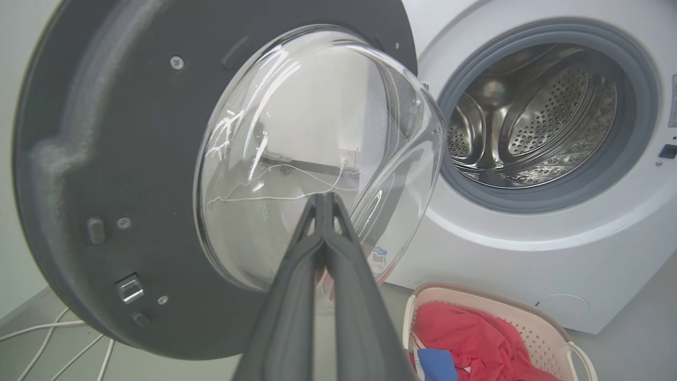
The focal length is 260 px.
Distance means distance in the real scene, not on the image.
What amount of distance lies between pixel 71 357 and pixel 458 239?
3.088ft

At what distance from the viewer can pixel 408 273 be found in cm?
66.9

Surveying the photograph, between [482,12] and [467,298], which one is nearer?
[482,12]

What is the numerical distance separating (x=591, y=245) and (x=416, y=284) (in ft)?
1.224

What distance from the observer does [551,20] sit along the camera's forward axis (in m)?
0.357

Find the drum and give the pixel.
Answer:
[534,116]

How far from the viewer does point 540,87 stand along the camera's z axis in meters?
0.699

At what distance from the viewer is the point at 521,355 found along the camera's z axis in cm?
51.3

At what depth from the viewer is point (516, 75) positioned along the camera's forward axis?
70.3 centimetres

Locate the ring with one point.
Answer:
[640, 137]

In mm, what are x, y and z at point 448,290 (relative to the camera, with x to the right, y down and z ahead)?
(247, 233, 560)

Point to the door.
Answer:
(106, 159)

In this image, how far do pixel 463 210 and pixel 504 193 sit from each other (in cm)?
8.6

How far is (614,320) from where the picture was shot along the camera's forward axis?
2.059 feet

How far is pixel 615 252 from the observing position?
465 mm

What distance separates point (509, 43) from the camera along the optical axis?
0.390 m

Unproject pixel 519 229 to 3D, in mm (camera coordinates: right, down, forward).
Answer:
(380, 96, 527)

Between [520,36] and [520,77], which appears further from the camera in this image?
[520,77]

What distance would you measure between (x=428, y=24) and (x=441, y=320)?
1.822ft

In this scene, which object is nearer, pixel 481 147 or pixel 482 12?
pixel 482 12
